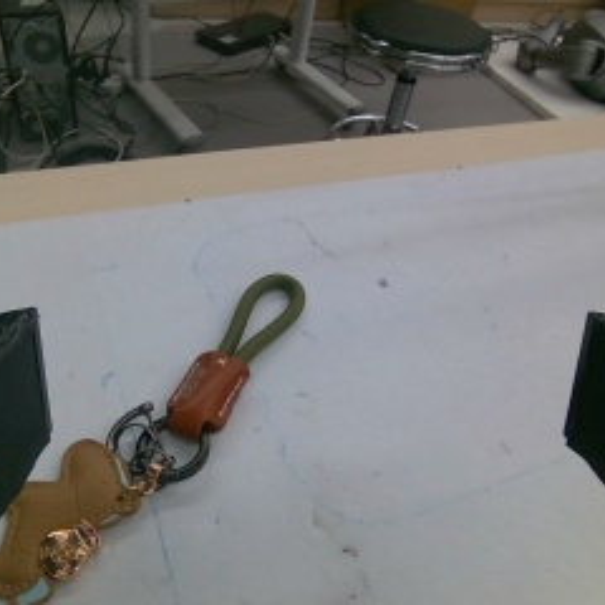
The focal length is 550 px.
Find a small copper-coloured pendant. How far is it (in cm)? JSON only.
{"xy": [69, 545], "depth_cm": 17.5}
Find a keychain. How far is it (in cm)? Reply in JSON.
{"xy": [117, 472], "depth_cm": 19.1}
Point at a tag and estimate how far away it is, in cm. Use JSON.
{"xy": [202, 402], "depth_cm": 20.7}
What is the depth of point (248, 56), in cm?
208.9
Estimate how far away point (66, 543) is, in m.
0.175
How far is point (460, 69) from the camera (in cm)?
115.6
